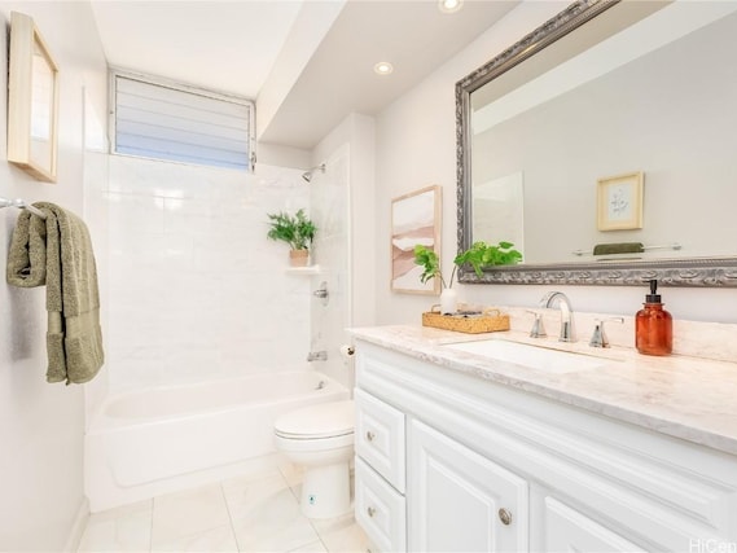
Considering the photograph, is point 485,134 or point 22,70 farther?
point 485,134

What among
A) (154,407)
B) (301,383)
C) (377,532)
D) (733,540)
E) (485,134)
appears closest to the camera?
(733,540)

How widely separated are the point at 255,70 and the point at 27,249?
203cm

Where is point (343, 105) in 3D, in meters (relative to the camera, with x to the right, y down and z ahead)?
(-0.15, -1.05, 2.28)

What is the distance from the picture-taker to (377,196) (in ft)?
7.85

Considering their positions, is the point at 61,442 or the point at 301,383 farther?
the point at 301,383

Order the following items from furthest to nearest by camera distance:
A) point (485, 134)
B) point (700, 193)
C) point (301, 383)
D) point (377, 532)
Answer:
point (301, 383) → point (485, 134) → point (377, 532) → point (700, 193)

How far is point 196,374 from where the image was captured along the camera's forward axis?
2748mm

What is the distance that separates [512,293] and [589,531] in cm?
94

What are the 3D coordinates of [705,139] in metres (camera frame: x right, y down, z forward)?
(0.88, -0.36, 0.94)

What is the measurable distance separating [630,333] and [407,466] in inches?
31.2

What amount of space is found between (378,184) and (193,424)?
1777 millimetres

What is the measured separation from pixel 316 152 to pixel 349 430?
7.23 feet

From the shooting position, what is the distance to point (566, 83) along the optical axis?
1.29 m

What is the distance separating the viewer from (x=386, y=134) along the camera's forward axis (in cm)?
229

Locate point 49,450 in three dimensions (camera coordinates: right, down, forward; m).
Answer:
(-1.11, 0.60, 1.32)

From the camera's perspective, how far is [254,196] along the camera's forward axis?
295 cm

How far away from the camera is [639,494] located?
0.58m

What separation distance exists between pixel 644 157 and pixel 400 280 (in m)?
1.29

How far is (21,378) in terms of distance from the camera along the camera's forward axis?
108cm

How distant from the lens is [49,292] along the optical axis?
103cm

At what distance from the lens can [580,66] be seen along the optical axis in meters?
1.24

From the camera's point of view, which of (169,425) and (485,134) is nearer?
(485,134)
